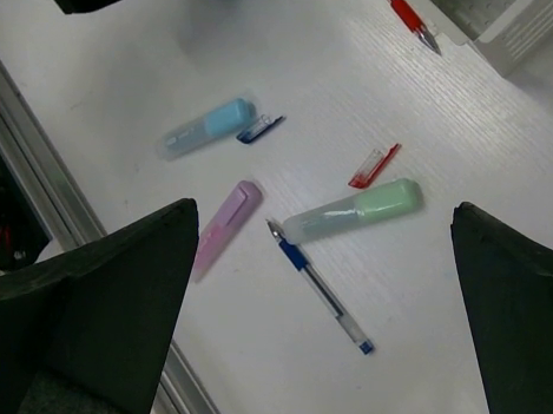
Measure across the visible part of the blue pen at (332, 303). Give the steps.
Real size ≈ 13.6 cm
Endpoints: (268, 221), (370, 352)
Size in the image = √((370 - 268)² + (352 - 221)²) = 166 px
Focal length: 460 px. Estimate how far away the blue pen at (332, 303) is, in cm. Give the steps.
Distance from the camera = focal length · real size / size in the image = 460 · 13.6 / 166 = 37.7 cm
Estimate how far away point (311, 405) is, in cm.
38.1
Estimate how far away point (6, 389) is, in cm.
6.6
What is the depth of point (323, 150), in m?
0.384
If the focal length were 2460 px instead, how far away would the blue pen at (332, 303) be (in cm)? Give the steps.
Distance from the camera = focal length · real size / size in the image = 2460 · 13.6 / 166 = 201.5 cm
